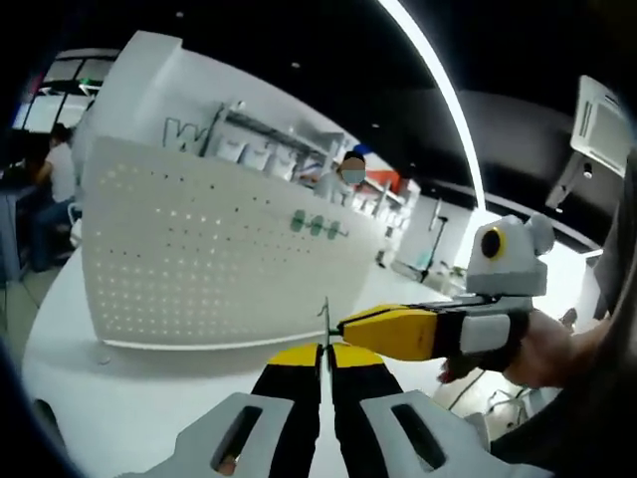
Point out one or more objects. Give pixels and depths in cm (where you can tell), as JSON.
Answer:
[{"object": "pegboard", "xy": [210, 264], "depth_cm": 32.6}, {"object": "white tabletop", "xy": [119, 398]}, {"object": "thin metal hook", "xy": [326, 320]}]

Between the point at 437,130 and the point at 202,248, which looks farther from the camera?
the point at 437,130

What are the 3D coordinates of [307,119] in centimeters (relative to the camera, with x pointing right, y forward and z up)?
(-22.7, 288.5, 190.9)

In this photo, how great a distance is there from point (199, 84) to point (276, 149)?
1.495 meters

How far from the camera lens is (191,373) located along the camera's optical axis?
0.285 meters

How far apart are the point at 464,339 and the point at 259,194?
1.120 ft

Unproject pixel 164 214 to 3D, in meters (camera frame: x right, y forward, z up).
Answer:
(-0.234, 0.250, 0.042)

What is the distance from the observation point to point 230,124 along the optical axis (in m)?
2.199

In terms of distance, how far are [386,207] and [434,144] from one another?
1777 millimetres

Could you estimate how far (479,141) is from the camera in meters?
2.225

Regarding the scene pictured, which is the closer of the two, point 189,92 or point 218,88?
point 189,92

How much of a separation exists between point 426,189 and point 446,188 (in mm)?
616

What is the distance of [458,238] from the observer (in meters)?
4.756

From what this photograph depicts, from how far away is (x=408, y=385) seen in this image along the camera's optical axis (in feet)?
1.461

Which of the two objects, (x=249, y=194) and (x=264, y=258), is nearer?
(x=249, y=194)

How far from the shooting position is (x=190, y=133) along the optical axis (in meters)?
1.963

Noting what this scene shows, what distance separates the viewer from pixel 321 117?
3014mm

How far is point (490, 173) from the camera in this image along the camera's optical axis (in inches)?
112.45
